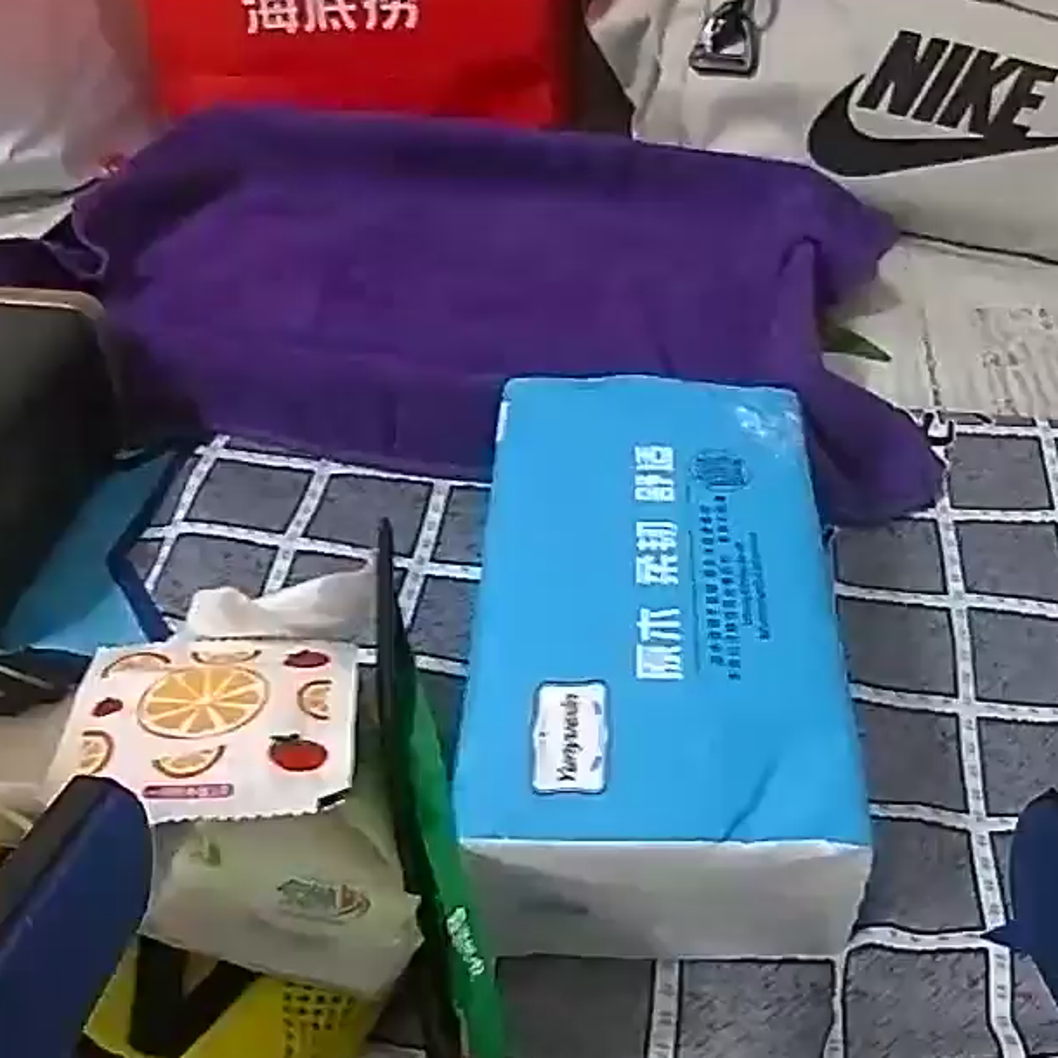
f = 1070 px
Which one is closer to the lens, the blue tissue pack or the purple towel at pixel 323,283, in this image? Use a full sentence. Of the blue tissue pack and the purple towel at pixel 323,283, the lower depth value goes to the blue tissue pack.
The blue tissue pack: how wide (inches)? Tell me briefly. The blue tissue pack is roughly 3.3 in across.
